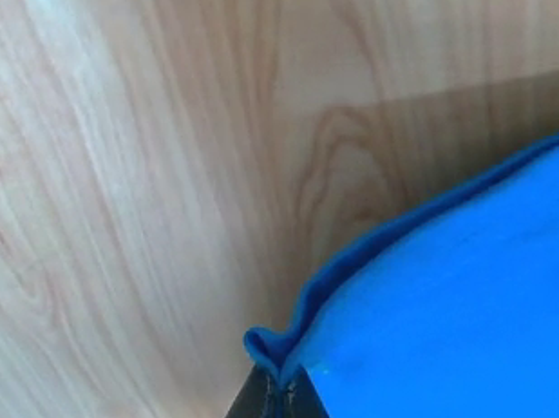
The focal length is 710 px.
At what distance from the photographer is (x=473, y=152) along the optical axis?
0.545ft

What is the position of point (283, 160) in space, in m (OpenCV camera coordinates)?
(0.001, -0.011, 0.163)

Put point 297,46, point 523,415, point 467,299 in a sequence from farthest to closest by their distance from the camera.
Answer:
point 523,415, point 467,299, point 297,46

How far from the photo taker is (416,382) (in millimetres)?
206

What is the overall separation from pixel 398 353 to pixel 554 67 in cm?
8.6

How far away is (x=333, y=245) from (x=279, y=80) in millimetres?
48

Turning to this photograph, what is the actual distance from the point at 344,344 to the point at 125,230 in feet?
0.21

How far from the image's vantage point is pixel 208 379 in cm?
20.7

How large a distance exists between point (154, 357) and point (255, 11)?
0.340 feet

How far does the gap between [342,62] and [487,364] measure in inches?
4.22

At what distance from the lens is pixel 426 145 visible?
164mm

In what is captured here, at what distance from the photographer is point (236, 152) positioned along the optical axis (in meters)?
0.16

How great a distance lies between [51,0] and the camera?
135 mm

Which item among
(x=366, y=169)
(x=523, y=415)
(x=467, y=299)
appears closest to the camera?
(x=366, y=169)

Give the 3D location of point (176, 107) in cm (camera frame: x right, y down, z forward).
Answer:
(-2.2, -2.1, 15.2)

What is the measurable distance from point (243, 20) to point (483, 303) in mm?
100

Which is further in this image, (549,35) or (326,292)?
(326,292)

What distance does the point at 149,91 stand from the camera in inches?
5.85

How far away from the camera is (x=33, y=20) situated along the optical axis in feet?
0.45

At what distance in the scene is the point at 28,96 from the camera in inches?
5.78

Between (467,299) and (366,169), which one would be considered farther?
(467,299)

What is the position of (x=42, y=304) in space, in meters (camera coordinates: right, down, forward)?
(-0.062, 0.025, 0.182)

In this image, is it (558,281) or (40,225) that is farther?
(558,281)
